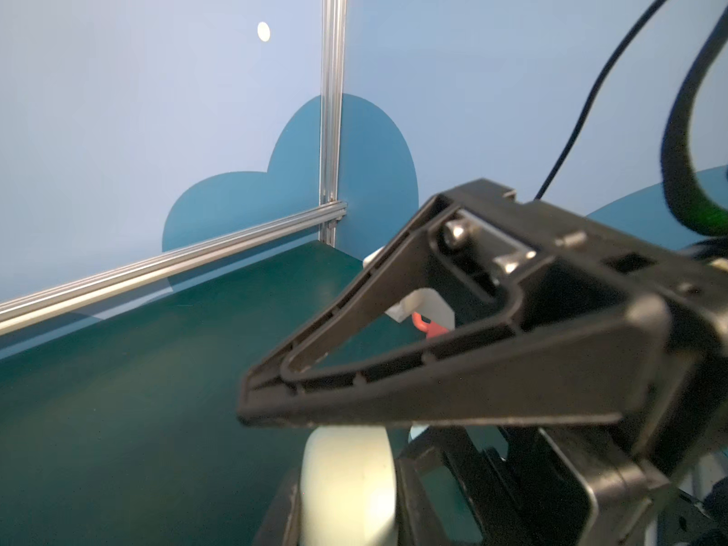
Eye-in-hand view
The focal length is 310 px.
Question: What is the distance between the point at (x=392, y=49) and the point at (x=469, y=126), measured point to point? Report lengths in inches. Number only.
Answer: 7.6

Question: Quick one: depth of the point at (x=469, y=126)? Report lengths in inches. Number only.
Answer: 21.2

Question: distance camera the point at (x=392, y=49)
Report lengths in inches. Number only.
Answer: 22.6

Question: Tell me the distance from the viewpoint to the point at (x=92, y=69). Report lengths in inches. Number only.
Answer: 15.5

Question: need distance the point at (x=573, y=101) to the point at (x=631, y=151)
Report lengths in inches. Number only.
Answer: 3.8

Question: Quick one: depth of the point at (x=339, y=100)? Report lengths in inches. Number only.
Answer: 26.1

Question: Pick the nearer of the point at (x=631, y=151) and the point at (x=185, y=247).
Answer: point at (x=631, y=151)

